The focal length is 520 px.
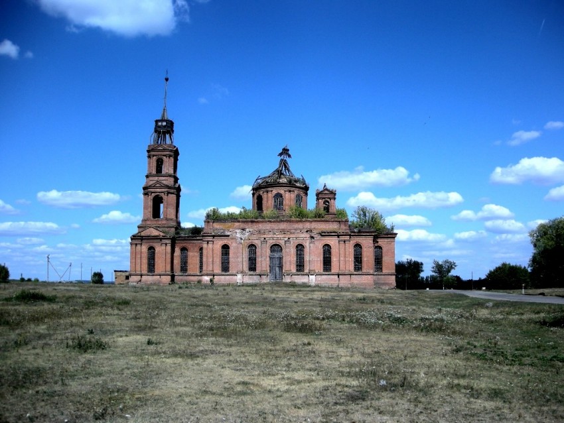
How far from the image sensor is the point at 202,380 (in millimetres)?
12867

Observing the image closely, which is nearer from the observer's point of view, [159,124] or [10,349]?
[10,349]

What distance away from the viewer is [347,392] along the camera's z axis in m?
11.9

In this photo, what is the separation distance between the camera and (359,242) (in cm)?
5597

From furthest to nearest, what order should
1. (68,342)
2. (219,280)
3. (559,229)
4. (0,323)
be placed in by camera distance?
1. (559,229)
2. (219,280)
3. (0,323)
4. (68,342)

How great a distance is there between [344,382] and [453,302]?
84.3ft

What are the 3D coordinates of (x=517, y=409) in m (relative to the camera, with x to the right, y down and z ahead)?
(4.94, 4.16, 10.92)

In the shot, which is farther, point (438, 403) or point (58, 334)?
point (58, 334)

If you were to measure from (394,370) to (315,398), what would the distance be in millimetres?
3387

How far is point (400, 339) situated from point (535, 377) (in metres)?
6.34

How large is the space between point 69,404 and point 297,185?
175 feet

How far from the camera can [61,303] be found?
2767 cm

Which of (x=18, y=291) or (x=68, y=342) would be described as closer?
(x=68, y=342)

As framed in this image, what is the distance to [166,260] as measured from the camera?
57500 millimetres

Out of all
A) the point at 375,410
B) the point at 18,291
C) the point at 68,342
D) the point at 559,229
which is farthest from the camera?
the point at 559,229

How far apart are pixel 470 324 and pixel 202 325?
12.2m

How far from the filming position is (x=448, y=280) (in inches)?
3137

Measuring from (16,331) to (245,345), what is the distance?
319 inches

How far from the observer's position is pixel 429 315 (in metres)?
26.8

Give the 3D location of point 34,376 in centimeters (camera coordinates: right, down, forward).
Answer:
(-594, 397, 1248)

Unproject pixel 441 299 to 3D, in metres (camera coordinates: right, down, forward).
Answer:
(12.24, 6.74, 39.91)

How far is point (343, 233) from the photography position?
54656 millimetres

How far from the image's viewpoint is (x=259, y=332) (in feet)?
66.5
